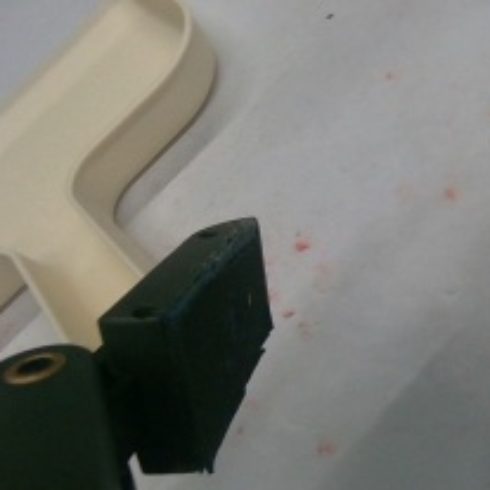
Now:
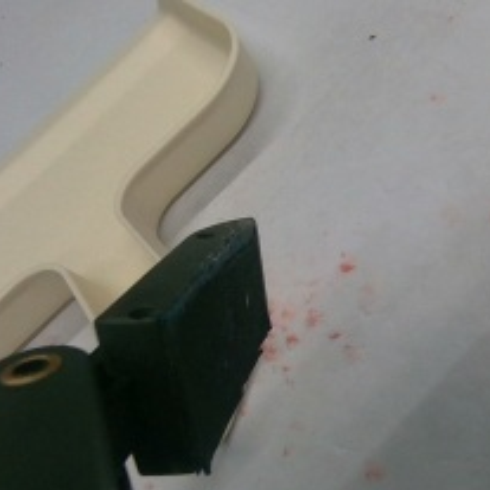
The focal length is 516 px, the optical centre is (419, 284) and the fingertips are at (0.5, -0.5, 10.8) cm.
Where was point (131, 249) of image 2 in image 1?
[84, 234]
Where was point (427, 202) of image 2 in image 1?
[381, 180]
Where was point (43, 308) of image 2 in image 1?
out of view
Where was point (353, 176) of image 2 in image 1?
[310, 155]
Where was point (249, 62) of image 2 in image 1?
[206, 43]
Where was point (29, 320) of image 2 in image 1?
out of view
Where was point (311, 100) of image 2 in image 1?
[268, 80]
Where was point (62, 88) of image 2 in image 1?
[15, 73]
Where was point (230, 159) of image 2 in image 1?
[187, 141]
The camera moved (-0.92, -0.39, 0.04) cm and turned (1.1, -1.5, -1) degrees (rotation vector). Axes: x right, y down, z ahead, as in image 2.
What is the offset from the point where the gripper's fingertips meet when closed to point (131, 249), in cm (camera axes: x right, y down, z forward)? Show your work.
In image 1: (84, 234)
Lens distortion: small
With the camera's turn undone = (84, 234) rotated by (-1.1, 1.5, 1) degrees = (104, 239)
Disparity in x = 104 - 131 = -27 px
Pixels from centre = 104 - 419 = -315 px
Depth = (focal length * move right - pixels from centre * move ahead) / disparity = (516 * (-0.92) - (-315) * 0.04) / (-27) = (-474.72 - (-12.6)) / (-27) = -462.12 / (-27) = 17.1 cm
Right of the camera = (x - centre x) * depth / focal length = (131 - 419) * 17.1 / 516 = -9.5 cm
Down from the camera = (y - centre y) * depth / focal length = (249 - 284) * 17.1 / 516 = -1.2 cm
From the fingertips = (right, down, depth) - fingertips = (-9.5, -1.2, 17.1) - (0.5, -0.5, 10.8) = (-10.0, -0.7, 6.3) cm
Between the fingers? no
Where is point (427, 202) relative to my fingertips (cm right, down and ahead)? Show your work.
In image 1: (381, 180)
Lens distortion: small
With the camera's turn undone = (381, 180) rotated by (-1.1, 1.5, 1) degrees = (396, 190)
Disparity in x = 396 - 427 = -31 px
Pixels from centre = 396 - 419 = -23 px
Depth = (focal length * move right - pixels from centre * move ahead) / disparity = (516 * (-0.92) - (-23) * 0.04) / (-31) = (-474.72 - (-0.92)) / (-31) = -473.8 / (-31) = 15.3 cm
Right of the camera = (x - centre x) * depth / focal length = (427 - 419) * 15.3 / 516 = 0.2 cm
Down from the camera = (y - centre y) * depth / focal length = (202 - 284) * 15.3 / 516 = -2.4 cm
From the fingertips = (right, down, depth) - fingertips = (0.2, -2.4, 15.3) - (0.5, -0.5, 10.8) = (-0.3, -1.9, 4.5) cm
Between the fingers? no
